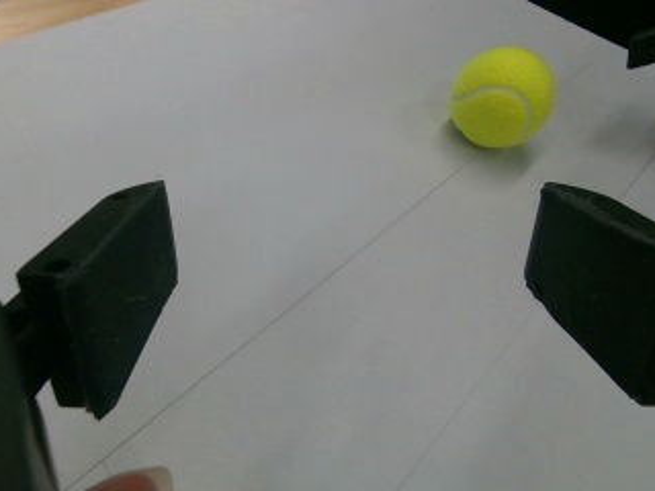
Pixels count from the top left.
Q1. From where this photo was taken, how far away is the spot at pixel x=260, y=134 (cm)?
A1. ~29.8 cm

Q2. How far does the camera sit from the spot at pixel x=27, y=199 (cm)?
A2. ~24.1 cm

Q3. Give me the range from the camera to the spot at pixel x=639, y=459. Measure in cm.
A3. ~20.7 cm

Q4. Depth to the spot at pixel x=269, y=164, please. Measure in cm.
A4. ~28.4 cm

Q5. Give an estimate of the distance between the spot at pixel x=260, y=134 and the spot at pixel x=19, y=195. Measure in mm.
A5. ~145 mm

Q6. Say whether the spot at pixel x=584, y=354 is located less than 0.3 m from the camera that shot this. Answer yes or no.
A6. yes

